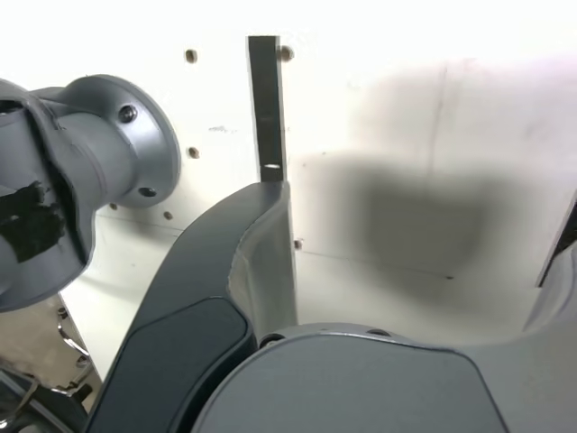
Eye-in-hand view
**Question:** Which one is closer to the lens, the spot at (87, 51) or the spot at (100, 244), in this image?
**Answer:** the spot at (87, 51)

**Question:** What's the length of the vector from the spot at (414, 176) to the spot at (405, 301)?
**Answer:** 10.2 centimeters

**Question:** Is the spot at (433, 280) set back farther from the camera than the spot at (414, 176)? Write 1 for yes and 0 for no.
**Answer:** 1

**Question:** What's the range from the camera to the spot at (343, 188)?
**Answer:** 23.5 centimeters

**Question:** The spot at (405, 301) — depth?
**Answer:** 26.5 centimeters

